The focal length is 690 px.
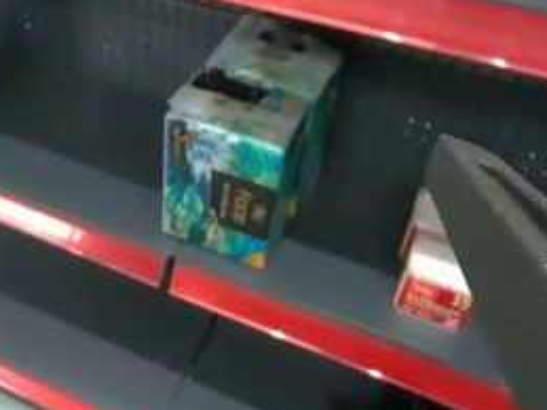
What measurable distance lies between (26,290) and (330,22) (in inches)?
31.86

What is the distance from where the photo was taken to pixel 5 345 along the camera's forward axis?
1059mm

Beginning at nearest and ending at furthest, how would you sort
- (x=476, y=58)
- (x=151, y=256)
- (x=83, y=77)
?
(x=476, y=58) < (x=151, y=256) < (x=83, y=77)

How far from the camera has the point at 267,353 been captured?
44.80 inches

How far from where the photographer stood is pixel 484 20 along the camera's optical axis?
517 mm

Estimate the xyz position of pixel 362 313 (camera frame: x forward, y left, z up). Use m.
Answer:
(0.795, -0.091, -0.117)

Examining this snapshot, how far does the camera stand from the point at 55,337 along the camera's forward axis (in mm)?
1086

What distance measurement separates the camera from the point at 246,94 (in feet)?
2.42

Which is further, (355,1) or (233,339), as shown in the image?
(233,339)

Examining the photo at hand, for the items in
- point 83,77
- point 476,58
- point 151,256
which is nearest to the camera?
point 476,58

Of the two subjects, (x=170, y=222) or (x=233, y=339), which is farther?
(x=233, y=339)

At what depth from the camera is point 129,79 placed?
986 mm

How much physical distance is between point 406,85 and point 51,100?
48.1 cm

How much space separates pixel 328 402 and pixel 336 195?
36.2cm

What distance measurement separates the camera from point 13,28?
99.4 centimetres

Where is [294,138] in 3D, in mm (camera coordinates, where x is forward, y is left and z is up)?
(719, -18, 68)

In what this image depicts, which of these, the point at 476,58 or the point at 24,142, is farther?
the point at 24,142

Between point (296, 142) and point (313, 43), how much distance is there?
6.08 inches

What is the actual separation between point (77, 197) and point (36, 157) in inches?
3.78

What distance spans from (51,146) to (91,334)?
35.3 cm

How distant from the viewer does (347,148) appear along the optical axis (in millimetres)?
929

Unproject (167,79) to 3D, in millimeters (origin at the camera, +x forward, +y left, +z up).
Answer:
(966, 148, 178)

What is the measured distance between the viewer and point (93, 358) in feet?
3.52
